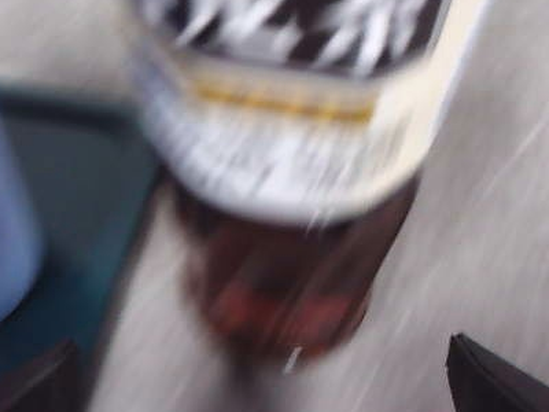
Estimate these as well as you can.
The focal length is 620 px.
1. Does the dark tea bottle at pixel (294, 116) lie beyond 5cm of the camera?
[A] Yes [B] No
A
2. What's the range from the camera to pixel (218, 293)?
[A] 16.2cm [B] 56.5cm [C] 30.3cm [D] 8.7cm
A
3. quick q: pixel (404, 170) farther from cam than pixel (268, 96)?
[A] No [B] Yes
B
4. Tell me how far into the scene pixel (465, 41) sits, measured from the camera.
[A] 9.1cm [B] 1.6cm [C] 2.9cm [D] 5.1cm
A
5. Tell me how far into the scene pixel (378, 407) sits, measured from the camera.
[A] 12.9cm [B] 28.0cm [C] 19.0cm
C
6. What is the distance between the dark tea bottle at pixel (294, 116) and pixel (218, 293), measured point to point?
[A] 8.2cm [B] 4.4cm
A
7. What's the distance to pixel (450, 379) from the camera position?
[A] 5.7cm [B] 25.7cm [C] 2.7cm [D] 12.1cm
D
